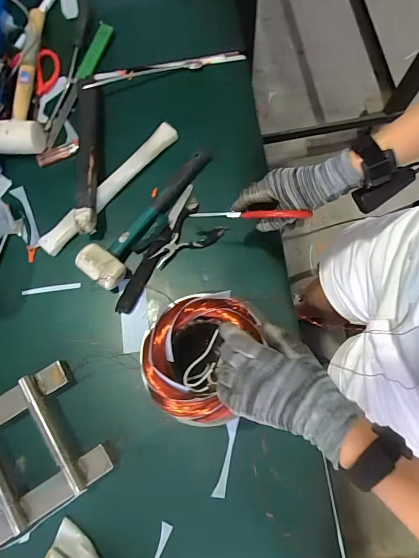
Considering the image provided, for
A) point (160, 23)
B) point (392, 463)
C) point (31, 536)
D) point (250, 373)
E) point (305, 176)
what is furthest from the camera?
point (160, 23)

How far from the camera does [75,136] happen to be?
631mm

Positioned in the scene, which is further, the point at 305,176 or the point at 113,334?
the point at 113,334

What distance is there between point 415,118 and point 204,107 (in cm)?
41.1

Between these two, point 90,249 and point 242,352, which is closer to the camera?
point 242,352

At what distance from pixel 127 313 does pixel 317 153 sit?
1080 millimetres

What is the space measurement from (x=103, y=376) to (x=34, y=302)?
0.557 ft

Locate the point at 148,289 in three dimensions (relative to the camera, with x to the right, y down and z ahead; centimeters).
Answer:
(-9.9, 1.6, 57.1)

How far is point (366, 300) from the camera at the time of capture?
0.571 metres

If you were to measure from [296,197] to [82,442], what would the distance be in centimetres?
46.3

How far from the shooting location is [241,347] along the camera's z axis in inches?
13.77

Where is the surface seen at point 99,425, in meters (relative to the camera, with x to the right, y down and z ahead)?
(-0.165, 0.221, 0.534)

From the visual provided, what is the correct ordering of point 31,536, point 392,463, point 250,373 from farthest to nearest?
point 31,536 > point 250,373 > point 392,463

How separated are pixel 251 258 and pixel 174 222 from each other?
143 mm

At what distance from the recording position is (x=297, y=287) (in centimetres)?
128.4

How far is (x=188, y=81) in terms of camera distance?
25.93 inches

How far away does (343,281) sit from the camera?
0.586 meters

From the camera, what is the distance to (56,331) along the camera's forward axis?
57.0 cm

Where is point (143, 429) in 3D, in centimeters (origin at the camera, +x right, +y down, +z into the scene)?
(-9.9, 22.6, 53.5)

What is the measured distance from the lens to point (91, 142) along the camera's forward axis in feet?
1.991

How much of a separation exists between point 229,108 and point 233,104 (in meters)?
0.010

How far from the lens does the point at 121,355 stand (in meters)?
0.555

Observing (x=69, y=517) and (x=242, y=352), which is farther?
(x=69, y=517)
